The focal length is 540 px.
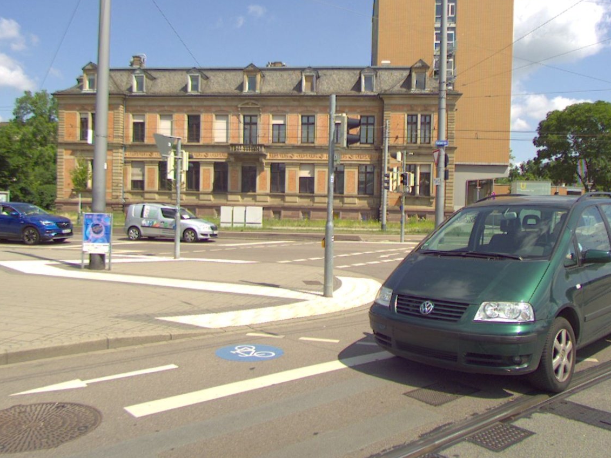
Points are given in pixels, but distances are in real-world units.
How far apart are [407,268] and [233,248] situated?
15040 mm

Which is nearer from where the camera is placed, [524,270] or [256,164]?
[524,270]

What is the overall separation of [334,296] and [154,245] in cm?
1275

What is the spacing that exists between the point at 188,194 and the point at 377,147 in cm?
1725

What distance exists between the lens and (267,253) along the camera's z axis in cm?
1870

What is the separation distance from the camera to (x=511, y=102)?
7103cm

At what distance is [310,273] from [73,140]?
42.1m

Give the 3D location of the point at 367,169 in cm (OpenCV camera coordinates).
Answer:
(538, -498, 4677)

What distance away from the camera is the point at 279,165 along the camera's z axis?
47673 mm

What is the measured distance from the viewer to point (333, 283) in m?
11.3

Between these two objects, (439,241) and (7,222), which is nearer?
(439,241)

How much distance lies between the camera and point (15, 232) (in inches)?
812

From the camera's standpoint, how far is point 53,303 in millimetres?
7726

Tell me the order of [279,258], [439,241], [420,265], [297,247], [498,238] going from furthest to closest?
[297,247] → [279,258] → [498,238] → [439,241] → [420,265]

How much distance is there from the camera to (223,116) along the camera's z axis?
47.8 metres

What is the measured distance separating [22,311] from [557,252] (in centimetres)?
646

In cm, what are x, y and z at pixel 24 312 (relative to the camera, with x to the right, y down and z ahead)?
(-368, 105, 698)

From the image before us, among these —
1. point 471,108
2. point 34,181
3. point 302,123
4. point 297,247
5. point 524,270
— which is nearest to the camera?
point 524,270

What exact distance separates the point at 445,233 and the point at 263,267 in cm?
825

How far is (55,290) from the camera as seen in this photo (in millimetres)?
8803

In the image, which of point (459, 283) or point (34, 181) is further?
point (34, 181)

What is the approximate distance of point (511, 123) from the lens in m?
71.1

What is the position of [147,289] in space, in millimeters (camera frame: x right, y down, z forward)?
(-2755, 1010, 9328)
